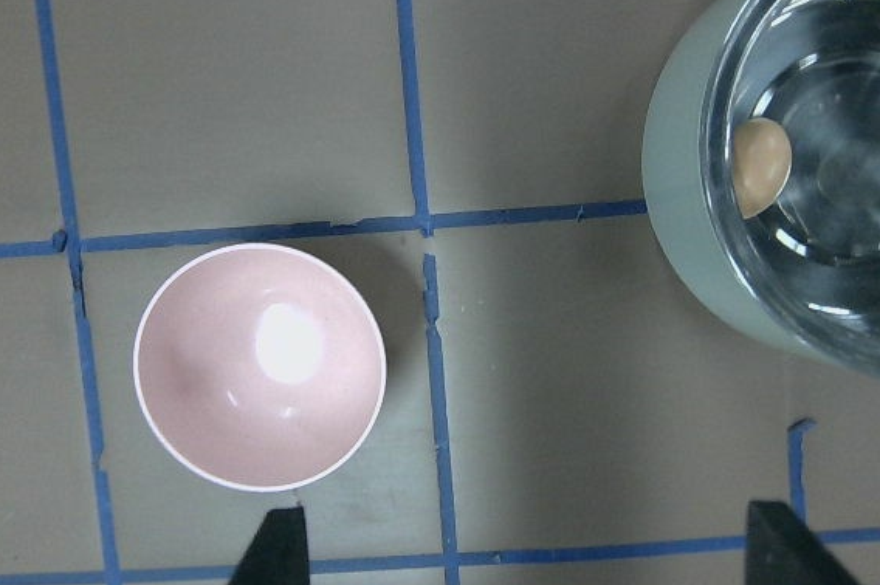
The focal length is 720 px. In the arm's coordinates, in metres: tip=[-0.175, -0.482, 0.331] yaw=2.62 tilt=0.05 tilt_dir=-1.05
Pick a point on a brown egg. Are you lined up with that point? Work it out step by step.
Brown egg: at (763, 149)
Going straight down, the gripper lands at: (504, 309)
Gap right in the image ≈ 0.153 m
Gap up in the image ≈ 0.103 m
Image right, in the arm's axes = (cos(yaw), sin(yaw)) = (cos(2.62), sin(2.62)) = (-0.867, 0.498)
Image up, in the arm's axes = (-sin(yaw), cos(yaw)) = (-0.498, -0.867)
Move = gap right × image right + gap up × image up = 0.153 × (-0.867, 0.498) + 0.103 × (-0.498, -0.867) = (-0.184, -0.013) m
Goal = tip + move = (-0.175, -0.482) + (-0.184, -0.013) = (-0.359, -0.495) m
Distance to move = √((-0.184)² + (-0.013)²) = 0.184 m
Lined up (within 0.02 m)? 0.184 ≥ 0.02, so no
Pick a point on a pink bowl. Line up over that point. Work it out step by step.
Pink bowl: at (261, 358)
Going straight down, the gripper lands at: (504, 309)
Gap right in the image ≈ -0.167 m
Gap up in the image ≈ -0.030 m
Image right, in the arm's axes = (cos(yaw), sin(yaw)) = (cos(2.62), sin(2.62)) = (-0.867, 0.498)
Image up, in the arm's axes = (-sin(yaw), cos(yaw)) = (-0.498, -0.867)
Move = gap right × image right + gap up × image up = -0.167 × (-0.867, 0.498) + (-0.030) × (-0.498, -0.867) = (0.160, -0.057) m
Goal = tip + move = (-0.175, -0.482) + (0.160, -0.057) = (-0.015, -0.539) m
Distance to move = √(0.160² + (-0.057)²) = 0.170 m
Lined up to begin with (within 0.02 m)? 0.170 ≥ 0.02, so no
